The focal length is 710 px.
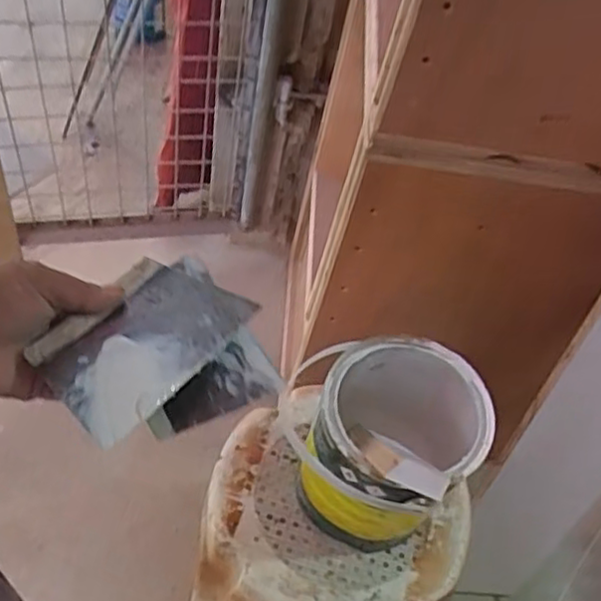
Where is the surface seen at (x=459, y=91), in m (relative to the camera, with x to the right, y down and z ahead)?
(0.167, -0.220, 0.809)

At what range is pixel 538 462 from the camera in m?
1.09

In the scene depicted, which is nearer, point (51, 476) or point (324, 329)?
point (324, 329)

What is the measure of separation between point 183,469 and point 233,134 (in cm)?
61.4

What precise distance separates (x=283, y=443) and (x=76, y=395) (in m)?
0.46

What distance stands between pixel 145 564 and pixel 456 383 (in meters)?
0.70

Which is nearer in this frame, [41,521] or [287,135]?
[41,521]

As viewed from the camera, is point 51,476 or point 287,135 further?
point 287,135

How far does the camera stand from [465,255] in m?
0.89

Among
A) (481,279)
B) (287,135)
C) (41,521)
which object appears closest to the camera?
(481,279)

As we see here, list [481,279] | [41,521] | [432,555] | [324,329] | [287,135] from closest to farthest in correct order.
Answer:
[432,555], [481,279], [324,329], [41,521], [287,135]

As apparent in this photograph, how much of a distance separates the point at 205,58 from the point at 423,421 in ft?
2.39

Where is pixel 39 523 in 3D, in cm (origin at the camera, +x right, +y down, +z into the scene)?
(-45.4, 38.7, 116.2)

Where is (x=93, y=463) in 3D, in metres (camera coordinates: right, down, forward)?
(-0.369, 0.289, 1.211)

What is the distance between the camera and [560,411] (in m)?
1.03

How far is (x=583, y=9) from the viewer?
24.17 inches

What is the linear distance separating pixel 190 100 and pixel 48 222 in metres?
0.41

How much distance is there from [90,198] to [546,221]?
0.92 meters

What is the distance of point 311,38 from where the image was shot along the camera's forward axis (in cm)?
127.0

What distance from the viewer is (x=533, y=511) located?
1135 millimetres

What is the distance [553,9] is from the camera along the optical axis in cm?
60.6

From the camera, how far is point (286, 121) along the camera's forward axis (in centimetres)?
133.3

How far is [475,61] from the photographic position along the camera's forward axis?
735 mm
